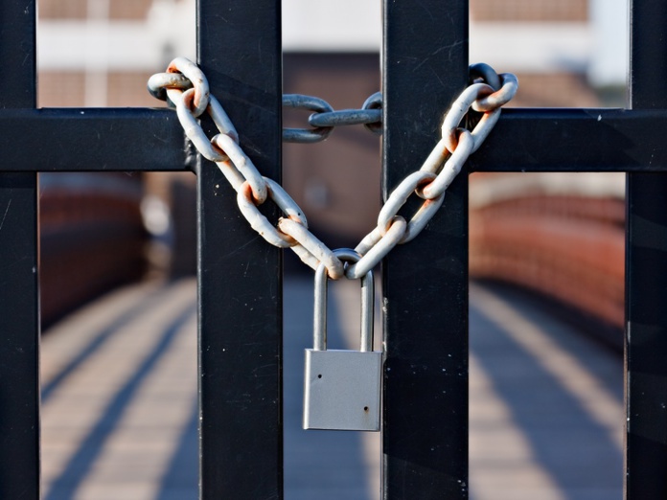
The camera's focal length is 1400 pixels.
Q: Range to the spot at pixel <280, 238>?
A: About 83.2 centimetres.
Q: Range to the padlock?
A: About 84.0 centimetres.
Q: Range to the spot at pixel <517, 154>?
A: About 87.4 centimetres.
Q: Range to the padlock shackle?
A: About 84.5 centimetres.
Q: Range to the chain at pixel <321, 121>?
A: About 85.9 centimetres.
